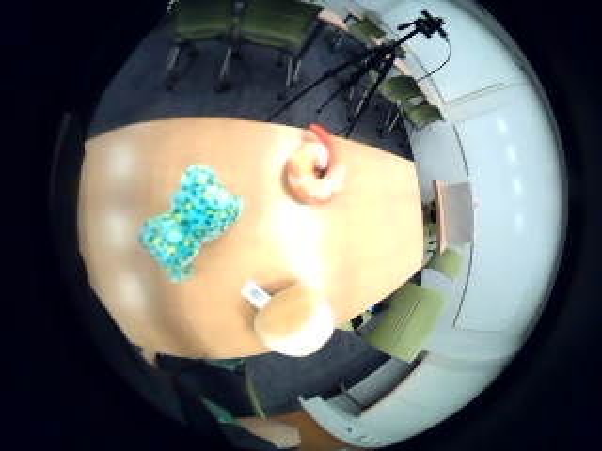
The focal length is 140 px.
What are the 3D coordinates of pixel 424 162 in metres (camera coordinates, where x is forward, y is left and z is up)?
(1.998, -2.177, 1.005)

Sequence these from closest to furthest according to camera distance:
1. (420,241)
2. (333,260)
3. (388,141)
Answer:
(333,260)
(420,241)
(388,141)

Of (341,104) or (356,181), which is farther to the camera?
(341,104)

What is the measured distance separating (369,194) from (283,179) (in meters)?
0.229

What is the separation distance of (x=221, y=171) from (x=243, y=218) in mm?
85

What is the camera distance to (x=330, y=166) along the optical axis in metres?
0.262

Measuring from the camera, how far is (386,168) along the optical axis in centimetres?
39.2

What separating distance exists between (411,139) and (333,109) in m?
1.899

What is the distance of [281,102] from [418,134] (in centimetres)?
252.3

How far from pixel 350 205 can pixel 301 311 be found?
0.783 feet

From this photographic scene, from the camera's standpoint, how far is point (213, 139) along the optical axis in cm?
19.2

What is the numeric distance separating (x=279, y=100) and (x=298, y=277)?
1435 millimetres

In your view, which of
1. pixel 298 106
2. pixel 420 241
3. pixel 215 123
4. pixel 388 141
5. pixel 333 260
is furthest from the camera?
pixel 388 141

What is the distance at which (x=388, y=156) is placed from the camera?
1.321ft

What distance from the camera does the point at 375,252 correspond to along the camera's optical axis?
1.125 ft

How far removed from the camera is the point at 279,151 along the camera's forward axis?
24.4cm

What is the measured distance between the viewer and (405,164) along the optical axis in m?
0.455

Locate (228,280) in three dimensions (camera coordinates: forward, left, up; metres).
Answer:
(0.194, 0.121, -0.101)

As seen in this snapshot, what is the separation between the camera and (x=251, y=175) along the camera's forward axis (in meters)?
0.222

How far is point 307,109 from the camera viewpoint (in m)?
1.179

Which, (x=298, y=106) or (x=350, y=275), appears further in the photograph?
(x=298, y=106)

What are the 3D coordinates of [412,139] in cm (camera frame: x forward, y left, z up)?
(206.4, -205.3, 148.0)

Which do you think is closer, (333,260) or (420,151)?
(333,260)
